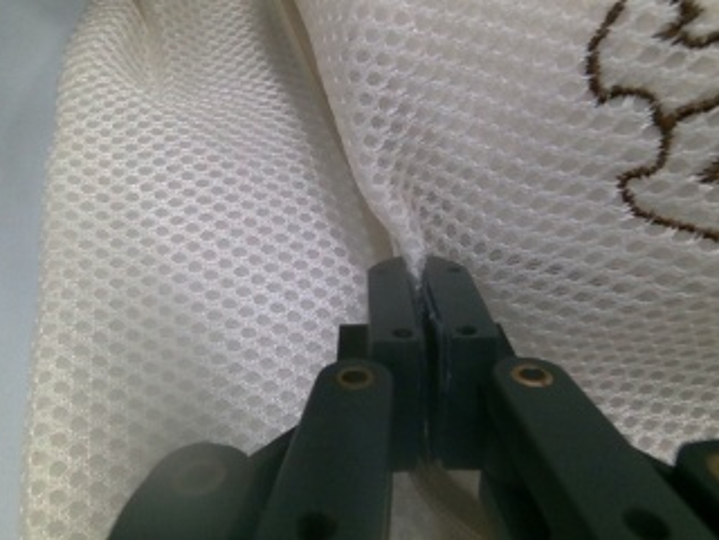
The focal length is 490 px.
the depth at the point at (149, 210)? Give it in centimetres. Format: JSON
Answer:
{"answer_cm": 10.4}
What's the distance from my viewpoint to the point at (198, 70)? Give it in centimetres. Format: JSON
Answer:
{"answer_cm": 15.4}
is the camera less than 20 cm away from the point at (569, 228)
Format: JSON
Answer:
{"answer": true}
Depth-wise, the point at (322, 401) or the point at (645, 214): which comes first? Format: JSON
Answer:
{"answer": "point at (322, 401)"}
please estimate depth for the point at (699, 343)
Give it in centimetres. Format: JSON
Answer:
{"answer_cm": 8.6}
What's the distance to the point at (686, 66) from the camera position? Give it in centimetres. Format: JSON
Answer:
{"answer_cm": 8.4}
Give the 3D distance separating the point at (322, 401) and the point at (686, 66). Give it in centimetres. Format: JSON
Answer:
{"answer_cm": 8.4}
